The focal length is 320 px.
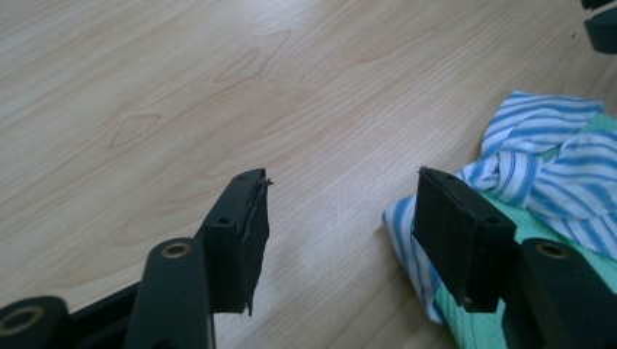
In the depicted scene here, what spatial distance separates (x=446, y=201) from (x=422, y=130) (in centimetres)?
10.5

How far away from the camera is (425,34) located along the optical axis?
0.677 feet

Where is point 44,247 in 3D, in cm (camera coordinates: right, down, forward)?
(-13.0, 3.6, 15.4)

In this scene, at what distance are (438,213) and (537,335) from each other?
0.036 meters

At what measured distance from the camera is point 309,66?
197 mm

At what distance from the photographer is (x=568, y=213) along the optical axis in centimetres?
13.9

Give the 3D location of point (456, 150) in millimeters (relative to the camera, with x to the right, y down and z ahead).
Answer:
(81, -13, 173)

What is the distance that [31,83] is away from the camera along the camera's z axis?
19.3 cm

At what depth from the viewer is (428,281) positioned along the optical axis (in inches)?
4.62

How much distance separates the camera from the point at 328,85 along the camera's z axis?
0.191 meters

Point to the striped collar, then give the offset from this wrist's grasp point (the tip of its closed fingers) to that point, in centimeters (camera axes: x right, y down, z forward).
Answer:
[553, 146], offset (11.1, -2.2, 4.0)

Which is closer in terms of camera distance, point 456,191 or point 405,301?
point 456,191

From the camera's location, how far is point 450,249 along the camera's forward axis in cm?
8.0

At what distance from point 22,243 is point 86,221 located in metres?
0.031

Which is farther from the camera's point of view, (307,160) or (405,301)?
(307,160)

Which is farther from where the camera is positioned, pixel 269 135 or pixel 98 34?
pixel 98 34

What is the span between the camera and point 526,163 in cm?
14.3

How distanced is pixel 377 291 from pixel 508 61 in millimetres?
165
